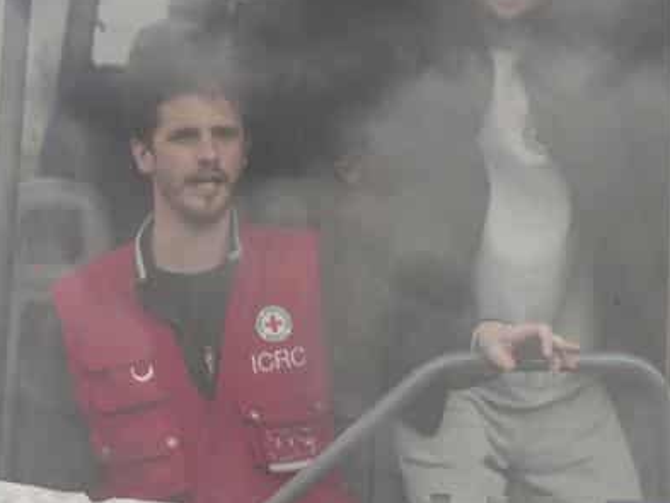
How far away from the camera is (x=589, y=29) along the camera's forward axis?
137 inches

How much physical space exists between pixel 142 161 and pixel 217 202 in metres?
0.14

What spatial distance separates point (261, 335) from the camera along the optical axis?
3433 millimetres

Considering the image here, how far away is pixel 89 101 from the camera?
3599 mm

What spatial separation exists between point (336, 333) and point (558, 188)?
14.5 inches

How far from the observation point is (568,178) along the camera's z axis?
3431mm

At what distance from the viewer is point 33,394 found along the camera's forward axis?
3437mm

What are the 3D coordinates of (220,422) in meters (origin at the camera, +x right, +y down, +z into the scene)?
(-0.16, 0.24, 3.37)

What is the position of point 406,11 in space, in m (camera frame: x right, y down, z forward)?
(0.10, -0.34, 3.53)

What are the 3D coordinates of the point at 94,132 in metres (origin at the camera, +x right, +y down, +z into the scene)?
(-0.35, -0.18, 3.59)

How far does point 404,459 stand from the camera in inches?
130

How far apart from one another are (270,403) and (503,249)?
1.28 ft

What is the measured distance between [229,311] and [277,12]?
0.45 m

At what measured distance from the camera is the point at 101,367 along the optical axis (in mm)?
3453

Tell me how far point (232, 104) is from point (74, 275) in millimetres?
337

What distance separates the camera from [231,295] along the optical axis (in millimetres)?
3454

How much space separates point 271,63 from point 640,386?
0.71 meters

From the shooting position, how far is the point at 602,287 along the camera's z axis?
132 inches
